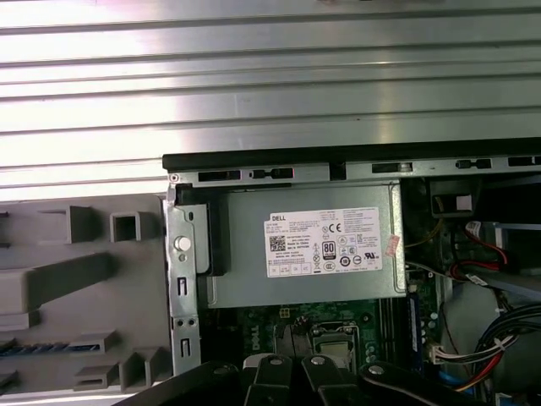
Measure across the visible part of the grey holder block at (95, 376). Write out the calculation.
Real size ~ 2.3 cm
Endpoints: (95, 366), (96, 389)
Apparent size = sqrt((96 - 95)**2 + (389 - 366)**2) = 23 px
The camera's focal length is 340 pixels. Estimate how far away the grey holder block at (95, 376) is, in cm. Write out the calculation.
Depth = focal length * real size / apparent size = 340 * 2.3 / 23 = 34.0 cm
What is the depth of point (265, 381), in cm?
9.0
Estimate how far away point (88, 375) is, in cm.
34.4
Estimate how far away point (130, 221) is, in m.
0.356
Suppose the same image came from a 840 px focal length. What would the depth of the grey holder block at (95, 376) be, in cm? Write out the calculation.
Depth = focal length * real size / apparent size = 840 * 2.3 / 23 = 84.0 cm
